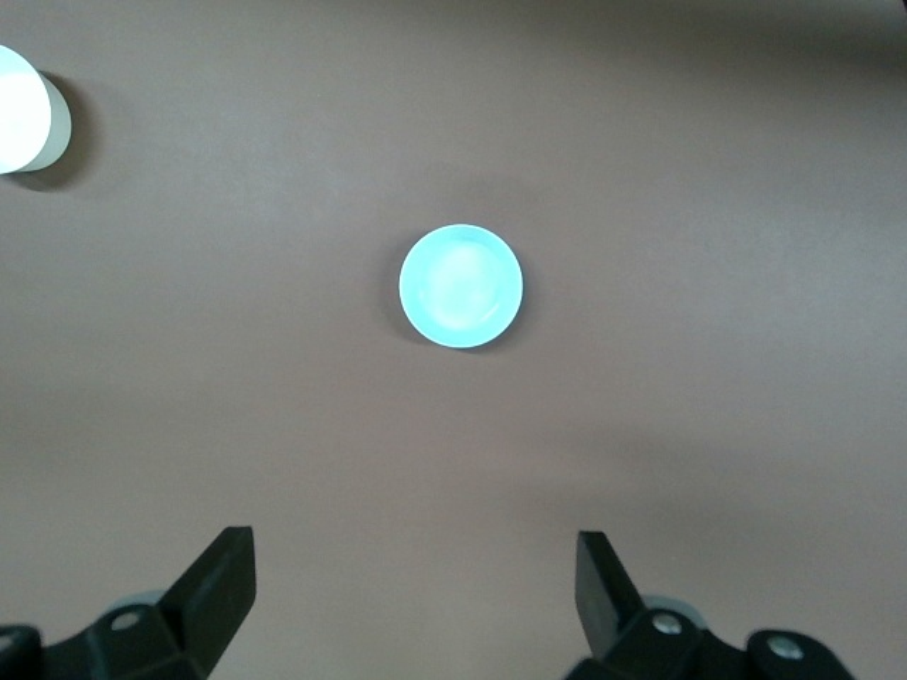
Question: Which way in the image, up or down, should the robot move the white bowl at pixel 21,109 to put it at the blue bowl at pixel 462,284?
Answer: down

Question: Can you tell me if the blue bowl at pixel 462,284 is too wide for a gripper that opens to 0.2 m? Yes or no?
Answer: no

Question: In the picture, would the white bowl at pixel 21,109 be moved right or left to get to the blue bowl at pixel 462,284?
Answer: right

